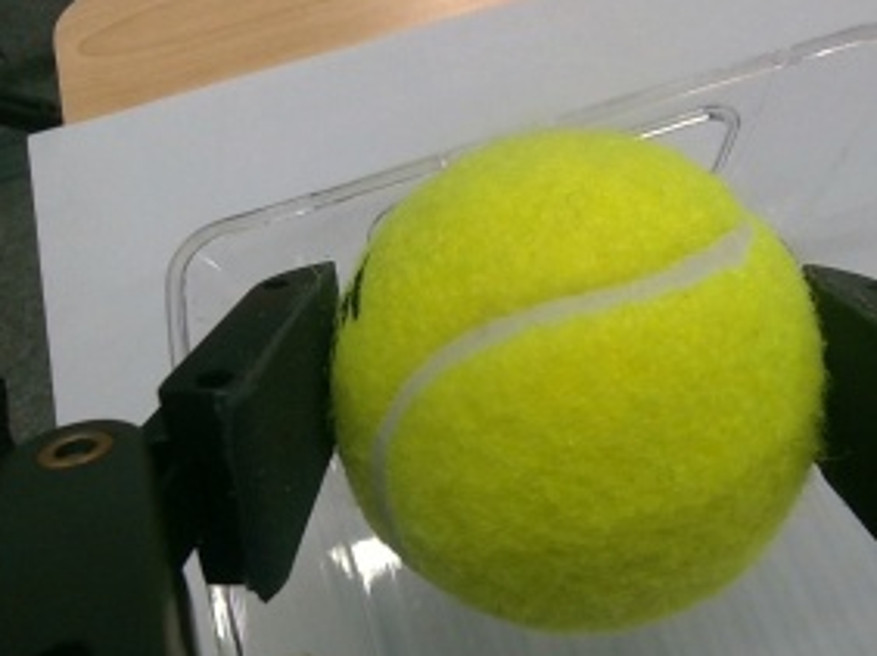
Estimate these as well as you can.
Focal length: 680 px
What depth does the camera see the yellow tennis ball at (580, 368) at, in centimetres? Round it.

Close to 8 cm.

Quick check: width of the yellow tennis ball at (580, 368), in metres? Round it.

Best guess: 0.07 m.

